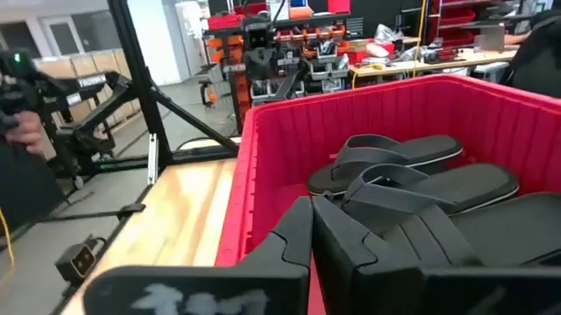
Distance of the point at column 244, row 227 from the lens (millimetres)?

Somewhere near 256 mm.

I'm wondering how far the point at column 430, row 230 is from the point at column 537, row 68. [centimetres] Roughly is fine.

I'd say 246 cm.

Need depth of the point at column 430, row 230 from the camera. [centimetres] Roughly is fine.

Roughly 31 cm from the viewpoint.

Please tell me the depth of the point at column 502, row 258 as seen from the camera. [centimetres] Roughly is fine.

It's 28 cm away.

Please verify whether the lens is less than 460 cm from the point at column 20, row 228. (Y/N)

Y

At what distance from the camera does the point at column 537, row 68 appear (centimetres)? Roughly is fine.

199 cm or so.

